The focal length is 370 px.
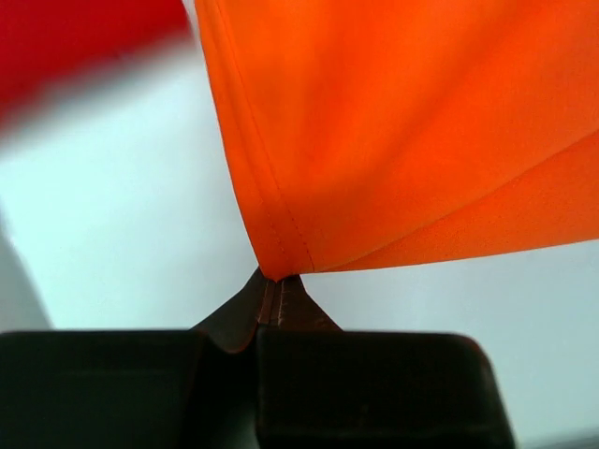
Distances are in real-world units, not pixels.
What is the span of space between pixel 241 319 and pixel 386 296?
278 millimetres

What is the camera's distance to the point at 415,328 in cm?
34.8

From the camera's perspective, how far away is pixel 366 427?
2.9 centimetres

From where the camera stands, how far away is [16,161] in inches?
13.00

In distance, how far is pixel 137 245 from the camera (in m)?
0.341

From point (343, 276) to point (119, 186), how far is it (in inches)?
8.68

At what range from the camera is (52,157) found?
1.077ft

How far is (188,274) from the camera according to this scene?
1.131 ft

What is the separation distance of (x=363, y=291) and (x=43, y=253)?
305 mm

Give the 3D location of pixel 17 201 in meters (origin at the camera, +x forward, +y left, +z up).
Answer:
(0.338, 0.256, 0.025)

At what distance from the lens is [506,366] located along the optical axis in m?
0.354

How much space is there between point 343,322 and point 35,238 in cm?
30.2

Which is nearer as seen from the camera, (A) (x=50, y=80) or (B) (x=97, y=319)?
(A) (x=50, y=80)

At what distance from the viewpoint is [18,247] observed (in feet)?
1.137

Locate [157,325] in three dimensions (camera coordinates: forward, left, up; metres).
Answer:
(0.356, 0.131, -0.094)
